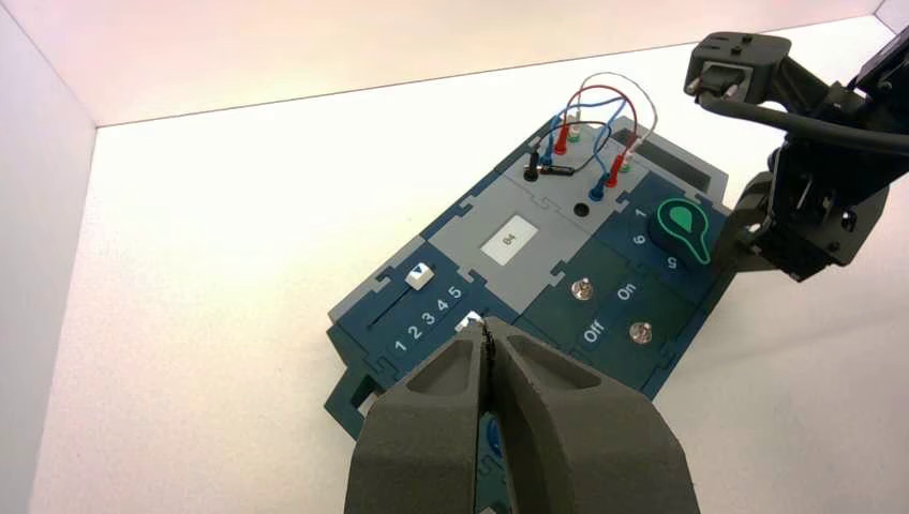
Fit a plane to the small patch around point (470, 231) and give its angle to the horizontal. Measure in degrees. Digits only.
1
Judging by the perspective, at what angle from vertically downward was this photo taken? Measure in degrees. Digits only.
31
